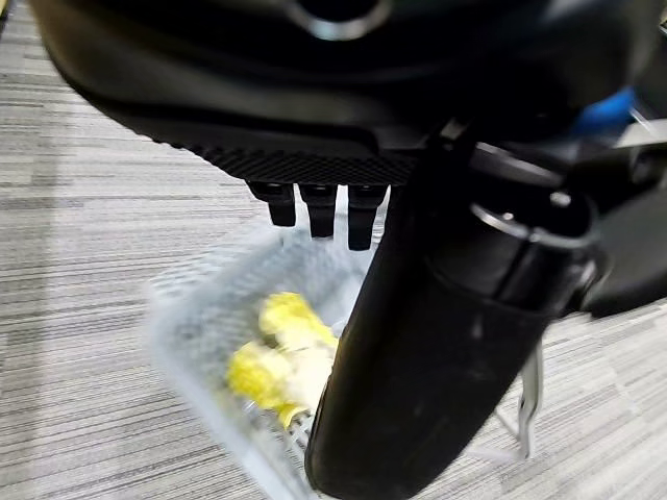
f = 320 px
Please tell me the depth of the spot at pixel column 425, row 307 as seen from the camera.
Roughly 6.1 cm

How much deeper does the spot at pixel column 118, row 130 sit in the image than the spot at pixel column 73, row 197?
Roughly 13.8 cm

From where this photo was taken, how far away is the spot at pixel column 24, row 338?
Roughly 56.0 cm

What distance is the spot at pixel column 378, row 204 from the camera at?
Roughly 14.4 cm

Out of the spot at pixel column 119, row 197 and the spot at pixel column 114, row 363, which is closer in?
The spot at pixel column 114, row 363

